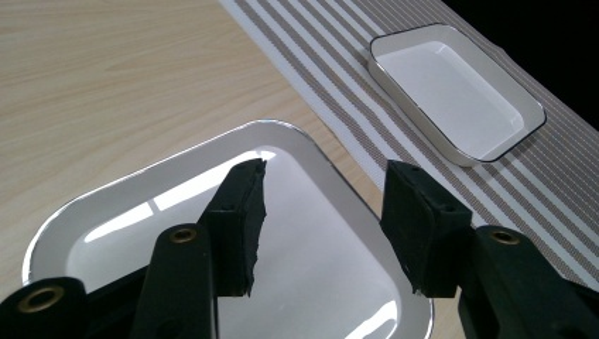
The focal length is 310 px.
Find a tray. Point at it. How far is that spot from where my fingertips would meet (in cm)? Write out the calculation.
Where the fingertips would meet: pixel (325, 189), depth ≈ 11.4 cm
Tray: pixel (472, 109), depth ≈ 30.3 cm
Ahead = object depth − fingertip depth = 30.3 − 11.4 = 18.9 cm
Right of the fingertips ≈ 16.2 cm
Down from the fingertips ≈ -6.7 cm
Total distance = √(ahead² + right² + down²) = √(18.9² + 16.2² + (-6.7)²) = 25.8 cm
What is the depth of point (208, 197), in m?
0.178
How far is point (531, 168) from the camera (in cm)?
28.0
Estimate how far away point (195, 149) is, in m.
0.170
